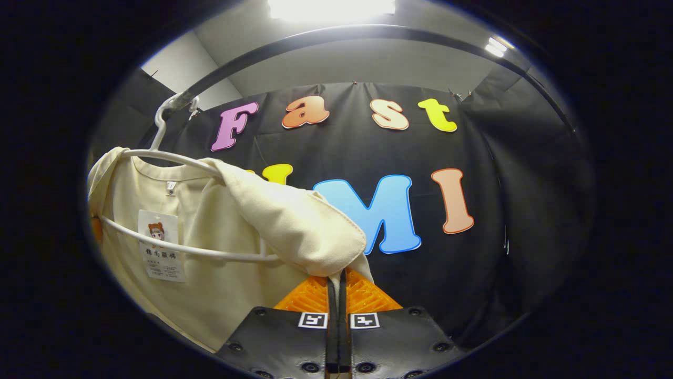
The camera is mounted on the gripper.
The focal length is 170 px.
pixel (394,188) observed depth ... 563 mm
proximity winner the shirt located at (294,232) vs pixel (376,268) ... The shirt located at (294,232)
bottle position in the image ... No bottle visible
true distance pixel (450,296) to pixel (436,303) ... 69 mm
